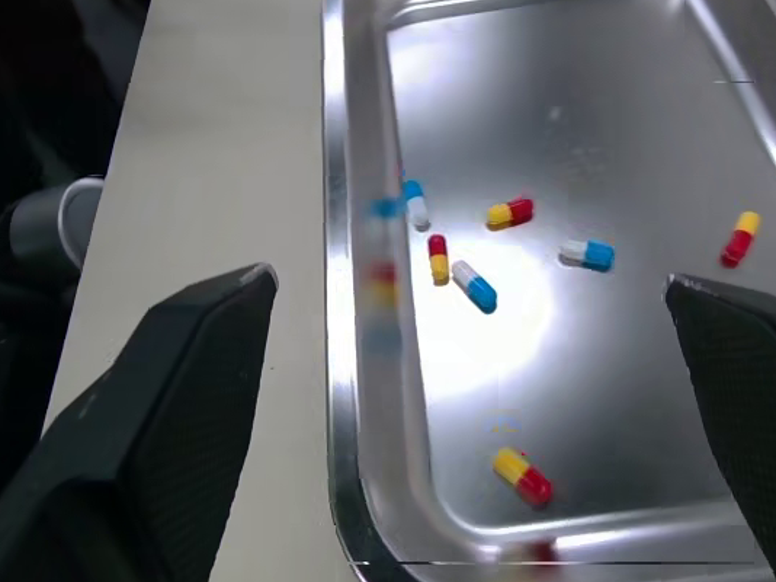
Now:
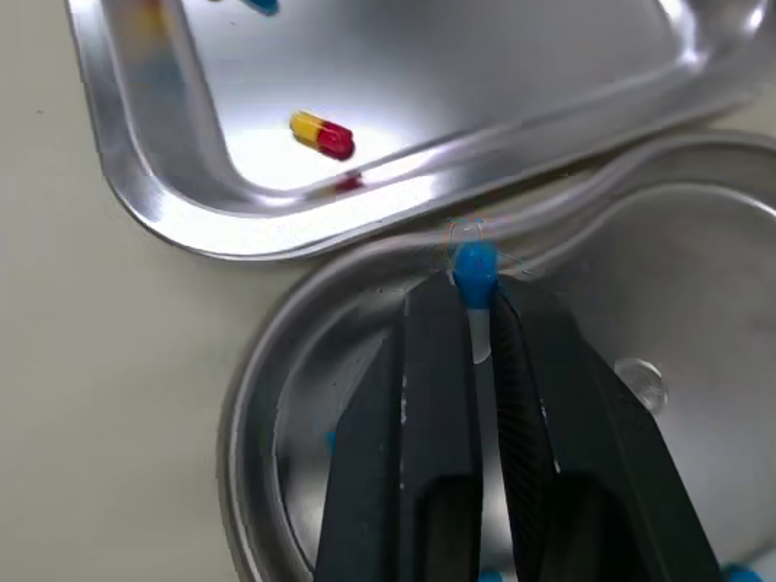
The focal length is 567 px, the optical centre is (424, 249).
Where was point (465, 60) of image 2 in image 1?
[675, 422]
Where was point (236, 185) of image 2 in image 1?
[433, 517]
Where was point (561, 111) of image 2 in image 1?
hidden
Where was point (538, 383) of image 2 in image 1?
on the gripper
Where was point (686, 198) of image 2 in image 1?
out of view
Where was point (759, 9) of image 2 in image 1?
out of view
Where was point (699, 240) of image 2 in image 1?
out of view
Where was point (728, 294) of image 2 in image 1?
out of view
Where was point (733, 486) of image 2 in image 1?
out of view
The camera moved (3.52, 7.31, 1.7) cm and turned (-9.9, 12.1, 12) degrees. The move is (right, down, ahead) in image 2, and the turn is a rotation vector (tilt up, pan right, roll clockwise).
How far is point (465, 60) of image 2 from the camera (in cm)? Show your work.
Same point in image 1: (675, 422)
Lens distortion: small
Without the rotation = (675, 422) rotated by (9.9, -12.1, -12) degrees = (555, 273)
Disparity in y = 273 - 60 = 213 px
Pixels from centre = 273 - 249 = 24 px
Depth = (focal length * move down - pixels from centre * move ahead) / disparity = (567 * 7.31 - 24 * 1.7) / 213 = (4144.77 - 40.8) / 213 = 4103.97 / 213 = 19.3 cm
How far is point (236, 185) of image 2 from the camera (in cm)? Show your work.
Same point in image 1: (433, 517)
Lens distortion: small
Without the rotation = (433, 517) rotated by (9.9, -12.1, -12) degrees = (359, 412)
Disparity in y = 412 - 185 = 227 px
Pixels from centre = 412 - 249 = 163 px
Depth = (focal length * move down - pixels from centre * move ahead) / disparity = (567 * 7.31 - 163 * 1.7) / 227 = (4144.77 - 277.1) / 227 = 3867.67 / 227 = 17.0 cm
